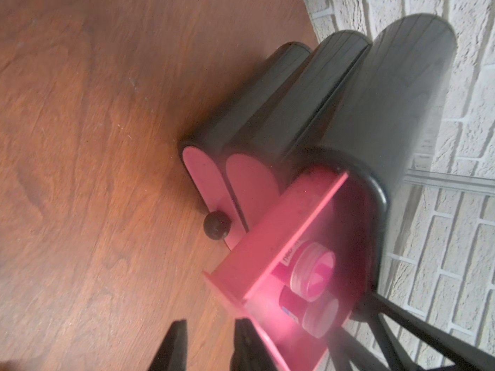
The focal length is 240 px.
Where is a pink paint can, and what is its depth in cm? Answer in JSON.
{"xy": [304, 270], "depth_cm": 14.6}
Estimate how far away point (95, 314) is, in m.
0.22
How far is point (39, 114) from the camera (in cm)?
16.3
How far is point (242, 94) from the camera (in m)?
0.24
